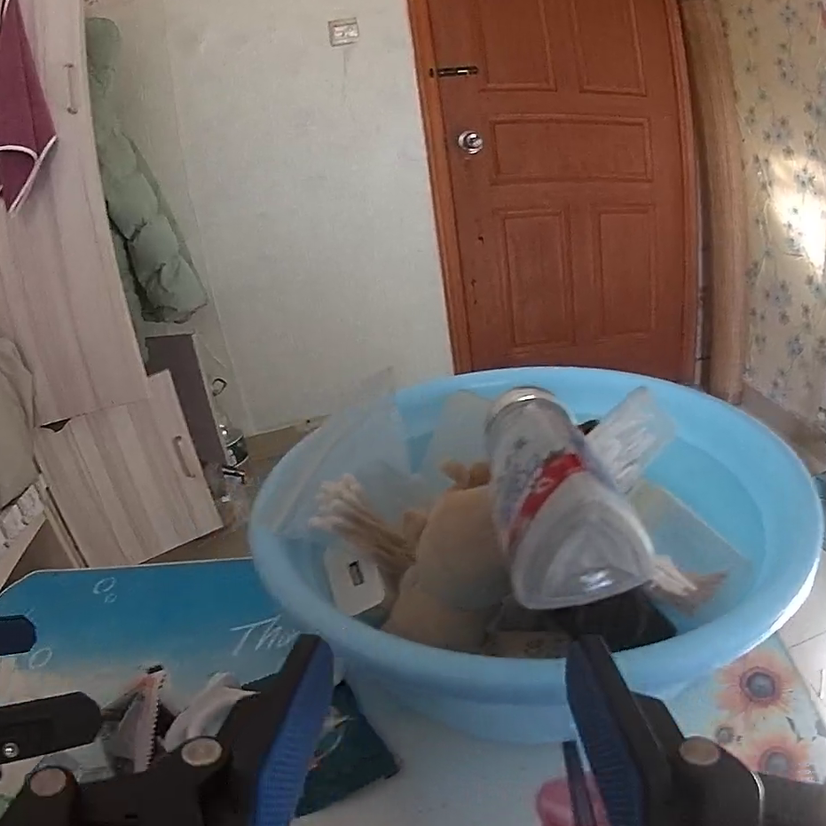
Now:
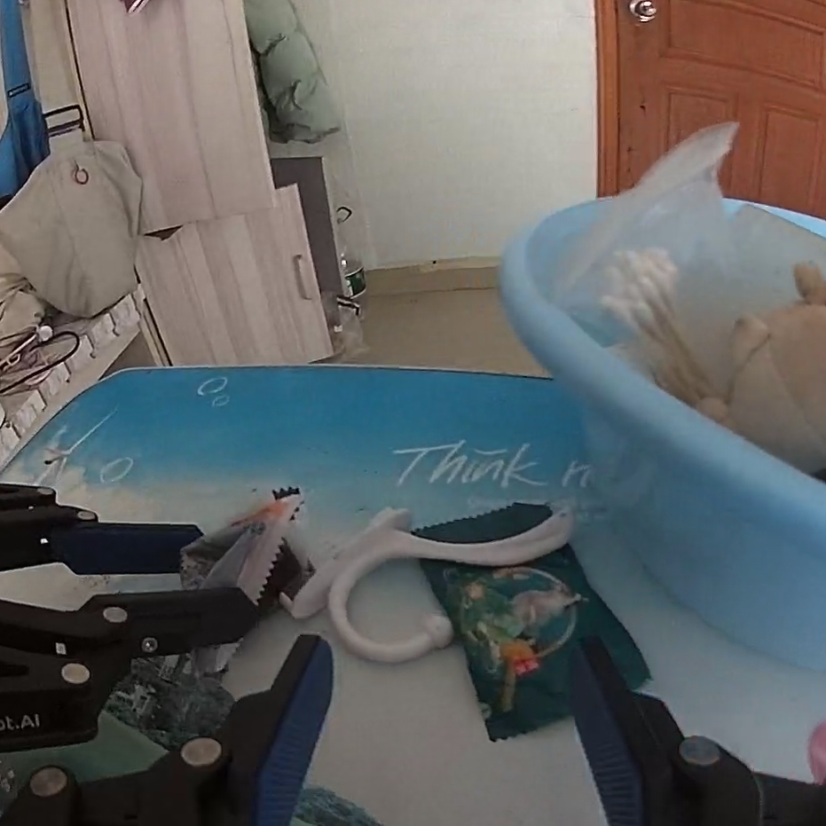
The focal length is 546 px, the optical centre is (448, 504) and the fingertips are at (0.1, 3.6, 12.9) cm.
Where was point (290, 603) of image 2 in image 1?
[163, 742]
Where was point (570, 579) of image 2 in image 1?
[343, 705]
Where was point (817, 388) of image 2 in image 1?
[455, 555]
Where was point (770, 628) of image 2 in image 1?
[484, 724]
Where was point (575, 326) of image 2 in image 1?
[281, 549]
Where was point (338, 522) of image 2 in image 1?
[194, 686]
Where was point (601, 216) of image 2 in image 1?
[311, 453]
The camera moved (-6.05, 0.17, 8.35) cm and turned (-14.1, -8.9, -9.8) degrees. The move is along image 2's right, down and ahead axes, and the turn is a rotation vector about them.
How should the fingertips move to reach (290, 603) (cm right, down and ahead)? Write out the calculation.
In image 1: (163, 742)
Lens distortion: too large to triangulate
Depth by eye ≈ 17.5 cm
Right of the camera ≈ -5.3 cm
Down from the camera ≈ 3.3 cm
Offset = (right, down, depth) − fingertips = (-5.3, 3.3, 17.5) − (0.1, 3.6, 12.9) = (-5.4, -0.3, 4.6) cm
Between the fingers? no
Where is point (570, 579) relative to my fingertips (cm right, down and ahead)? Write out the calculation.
In image 1: (343, 705)
Lens distortion: too large to triangulate
Depth by eye ≈ 17.5 cm
Right of the camera = (x − centre x) × depth ÷ focal length = (570 − 448) × 17.5 ÷ 546 = 3.9 cm
Down from the camera = (y − centre y) × depth ÷ focal length = (579 − 504) × 17.5 ÷ 546 = 2.4 cm
Offset = (right, down, depth) − fingertips = (3.9, 2.4, 17.5) − (0.1, 3.6, 12.9) = (3.8, -1.2, 4.6) cm
Between the fingers? no
